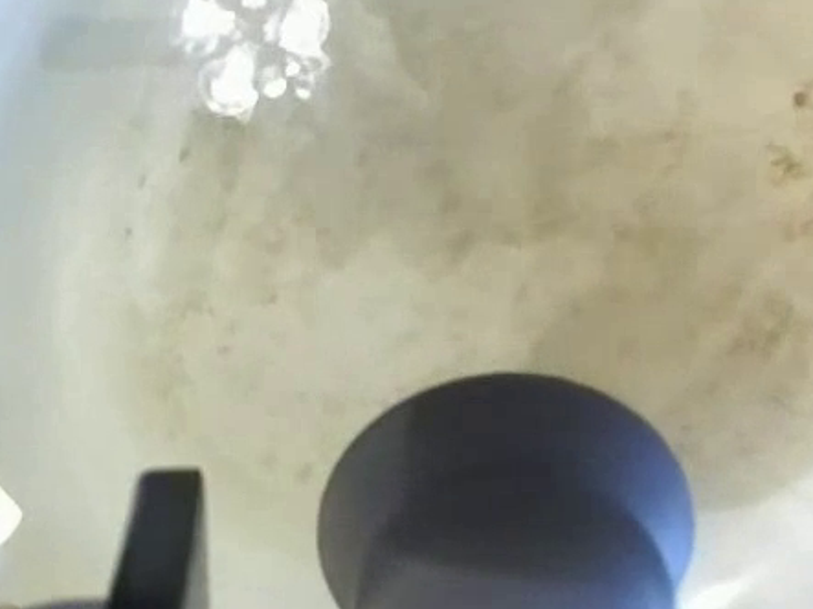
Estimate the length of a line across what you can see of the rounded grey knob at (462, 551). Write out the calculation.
Physical span ≈ 5.9 cm
Edge pixels: (320, 520), (672, 597)
Span in the image = √((672 - 320)² + (597 - 520)²) = 360 px
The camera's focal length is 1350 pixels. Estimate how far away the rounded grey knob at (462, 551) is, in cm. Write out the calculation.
Depth = focal length × physical span / span in the image = 1350 × 5.9 / 360 = 22.1 cm
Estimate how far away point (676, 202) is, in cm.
30.7
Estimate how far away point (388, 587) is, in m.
0.21
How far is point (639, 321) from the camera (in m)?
0.32
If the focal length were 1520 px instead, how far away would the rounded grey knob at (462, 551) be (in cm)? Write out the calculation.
Depth = focal length × physical span / span in the image = 1520 × 5.9 / 360 = 24.9 cm
